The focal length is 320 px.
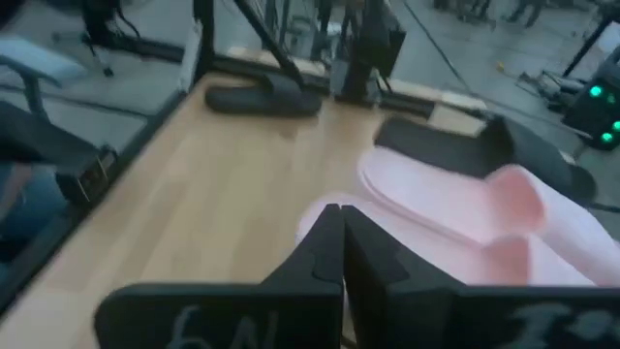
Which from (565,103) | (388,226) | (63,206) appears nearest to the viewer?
(388,226)

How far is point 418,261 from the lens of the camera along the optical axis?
0.07 meters

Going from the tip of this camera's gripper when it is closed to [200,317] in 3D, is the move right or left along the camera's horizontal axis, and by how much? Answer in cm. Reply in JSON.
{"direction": "left", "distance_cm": 2.3}

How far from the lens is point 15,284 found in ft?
1.03

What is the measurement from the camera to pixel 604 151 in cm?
278.6

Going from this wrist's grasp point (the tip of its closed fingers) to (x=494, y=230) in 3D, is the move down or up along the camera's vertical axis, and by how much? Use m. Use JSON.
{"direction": "down", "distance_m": 0.025}

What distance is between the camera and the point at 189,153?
51.3 cm

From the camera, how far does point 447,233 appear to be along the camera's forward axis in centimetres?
23.2

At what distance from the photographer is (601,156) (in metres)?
2.71

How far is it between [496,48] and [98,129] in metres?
4.88

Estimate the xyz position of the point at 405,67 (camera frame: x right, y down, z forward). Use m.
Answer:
(1.018, -1.117, 3.314)

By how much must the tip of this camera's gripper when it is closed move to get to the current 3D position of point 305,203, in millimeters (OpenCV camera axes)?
(-16, 27, 369)

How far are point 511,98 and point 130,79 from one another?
3.52m

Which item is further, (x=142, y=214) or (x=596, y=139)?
(x=596, y=139)

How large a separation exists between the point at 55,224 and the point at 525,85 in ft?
14.25

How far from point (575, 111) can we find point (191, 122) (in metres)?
3.81

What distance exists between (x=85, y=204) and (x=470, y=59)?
4.44 metres

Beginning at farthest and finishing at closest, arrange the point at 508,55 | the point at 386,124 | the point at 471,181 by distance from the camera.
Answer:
the point at 508,55 > the point at 386,124 > the point at 471,181

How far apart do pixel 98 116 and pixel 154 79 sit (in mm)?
543

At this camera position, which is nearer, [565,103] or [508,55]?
[565,103]

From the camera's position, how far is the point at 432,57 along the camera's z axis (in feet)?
12.08

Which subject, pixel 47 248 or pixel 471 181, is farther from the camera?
pixel 47 248

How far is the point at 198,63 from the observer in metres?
0.69

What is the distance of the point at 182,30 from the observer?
2915 mm

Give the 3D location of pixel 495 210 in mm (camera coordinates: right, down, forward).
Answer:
(154, 31, 258)

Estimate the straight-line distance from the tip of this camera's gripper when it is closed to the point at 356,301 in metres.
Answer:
0.03

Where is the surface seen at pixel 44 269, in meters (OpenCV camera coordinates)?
(-0.284, 0.104, 0.334)
